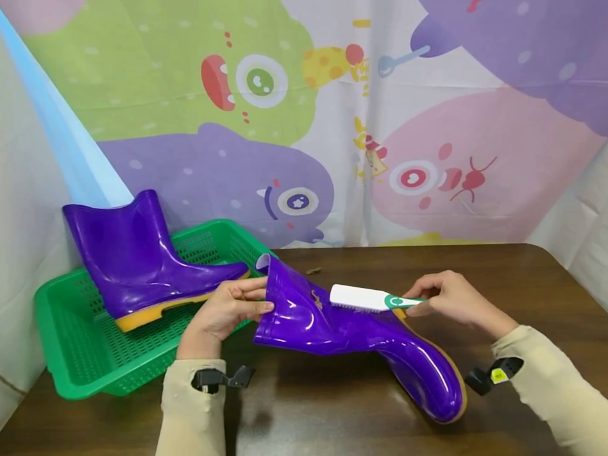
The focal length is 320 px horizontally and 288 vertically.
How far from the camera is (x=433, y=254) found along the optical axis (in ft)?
2.566

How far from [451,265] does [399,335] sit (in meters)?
0.380

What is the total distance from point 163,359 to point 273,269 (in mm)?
230

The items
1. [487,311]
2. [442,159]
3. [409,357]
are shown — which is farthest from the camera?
[442,159]

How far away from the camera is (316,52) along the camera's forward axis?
47.1 centimetres

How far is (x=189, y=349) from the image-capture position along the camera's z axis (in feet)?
1.366

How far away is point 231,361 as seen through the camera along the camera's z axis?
0.541 meters

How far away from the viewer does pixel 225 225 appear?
679mm

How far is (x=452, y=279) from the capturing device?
41.8 cm

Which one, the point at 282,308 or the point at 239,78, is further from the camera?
the point at 239,78

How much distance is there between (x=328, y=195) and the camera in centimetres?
66.2

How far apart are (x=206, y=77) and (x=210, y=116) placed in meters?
0.066

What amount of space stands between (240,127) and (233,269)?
28.9 centimetres

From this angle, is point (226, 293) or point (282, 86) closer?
point (226, 293)

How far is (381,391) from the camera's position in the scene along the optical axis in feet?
1.602

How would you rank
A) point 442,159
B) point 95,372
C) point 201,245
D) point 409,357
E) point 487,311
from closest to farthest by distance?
point 487,311
point 409,357
point 95,372
point 442,159
point 201,245

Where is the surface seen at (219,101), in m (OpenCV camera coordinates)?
(-0.134, -0.227, 0.531)

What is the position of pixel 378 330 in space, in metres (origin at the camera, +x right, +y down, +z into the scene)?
(0.109, 0.165, 0.459)

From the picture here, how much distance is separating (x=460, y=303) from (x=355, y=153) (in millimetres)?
338

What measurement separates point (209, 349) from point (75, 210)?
39.0 centimetres

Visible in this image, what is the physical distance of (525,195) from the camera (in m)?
0.643

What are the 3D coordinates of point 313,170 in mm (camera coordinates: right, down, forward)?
(19, -121, 617)
